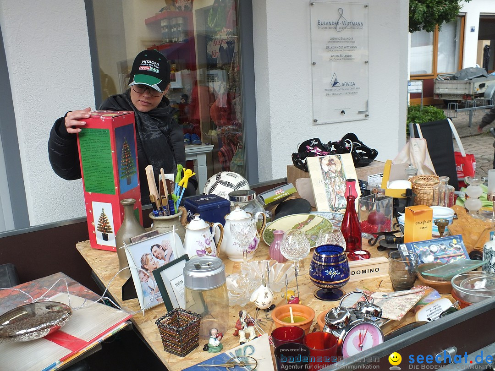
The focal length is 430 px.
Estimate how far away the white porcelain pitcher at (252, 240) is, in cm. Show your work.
Edge pixels: (238, 205), (238, 261)
Real size: about 23.7 cm
Size in the image = 261 - 205 = 56 px
Depth = focal length * real size / size in the image = 430 * 23.7 / 56 = 182.0 cm
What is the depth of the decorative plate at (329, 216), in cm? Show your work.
Edge pixels: (310, 213), (342, 221)
Real size: about 16.9 cm
Size in the image = sqrt((342 - 310)^2 + (221 - 213)^2) = 33 px
Depth = focal length * real size / size in the image = 430 * 16.9 / 33 = 220.2 cm
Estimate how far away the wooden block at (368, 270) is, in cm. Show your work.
Edge pixels: (350, 271), (388, 266)
Real size: about 14.6 cm
Size in the image = sqrt((388 - 350)^2 + (271 - 266)^2) = 38 px
Depth = focal length * real size / size in the image = 430 * 14.6 / 38 = 165.2 cm
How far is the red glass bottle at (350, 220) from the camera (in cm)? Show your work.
Edge pixels: (347, 196), (357, 250)
Real size: about 23.9 cm
Size in the image = sqrt((357 - 347)^2 + (250 - 196)^2) = 55 px
Depth = focal length * real size / size in the image = 430 * 23.9 / 55 = 186.9 cm
